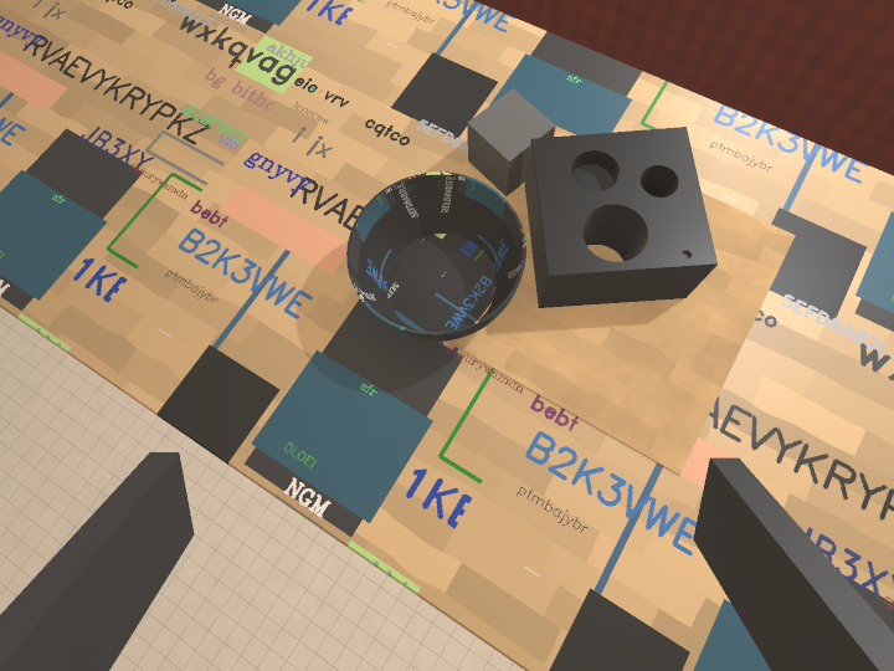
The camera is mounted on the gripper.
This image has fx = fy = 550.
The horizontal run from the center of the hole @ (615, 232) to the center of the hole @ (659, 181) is 57 mm.
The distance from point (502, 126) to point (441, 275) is 134 mm.
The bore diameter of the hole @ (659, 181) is 29 mm.
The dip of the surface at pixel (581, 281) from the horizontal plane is 90°.
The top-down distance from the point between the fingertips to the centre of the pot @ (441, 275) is 188 mm.
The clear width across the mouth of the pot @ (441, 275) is 131 mm.
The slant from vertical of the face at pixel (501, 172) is 0°.
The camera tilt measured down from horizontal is 71°.
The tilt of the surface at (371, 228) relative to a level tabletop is 78°.
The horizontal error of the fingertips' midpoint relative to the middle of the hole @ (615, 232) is 227 mm.
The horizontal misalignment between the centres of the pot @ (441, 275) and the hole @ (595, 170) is 139 mm.
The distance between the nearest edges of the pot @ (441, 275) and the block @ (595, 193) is 13 mm.
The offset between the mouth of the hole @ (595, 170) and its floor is 18 mm.
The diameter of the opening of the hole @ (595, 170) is 37 mm.
